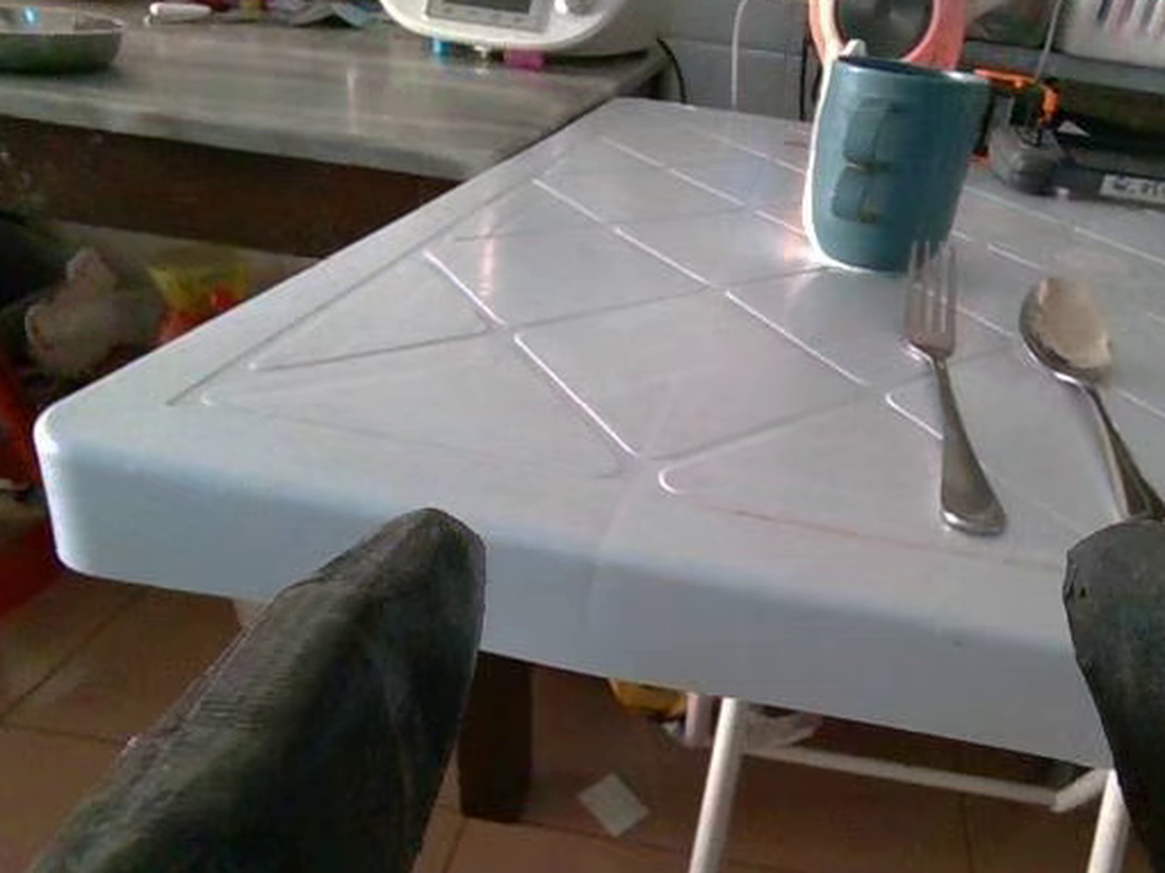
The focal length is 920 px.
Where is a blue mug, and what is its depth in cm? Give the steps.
Location: (897, 131)
Opposite edges: (814, 150), (962, 180)
Size in pixels = √((962 − 814)² + (180 − 150)²) = 151 px
Actual size ≈ 7.2 cm
Distance from the camera = focal length × actual size / size in pixels = 920 × 7.2 / 151 = 43.9 cm
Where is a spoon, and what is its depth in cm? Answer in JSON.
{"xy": [1063, 329], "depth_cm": 38.6}
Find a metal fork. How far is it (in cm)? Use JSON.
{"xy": [967, 500], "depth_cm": 27.8}
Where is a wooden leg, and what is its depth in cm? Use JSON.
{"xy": [495, 741], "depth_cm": 94.3}
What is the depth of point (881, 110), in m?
0.41
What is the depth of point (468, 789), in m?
0.99
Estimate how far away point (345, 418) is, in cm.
27.5
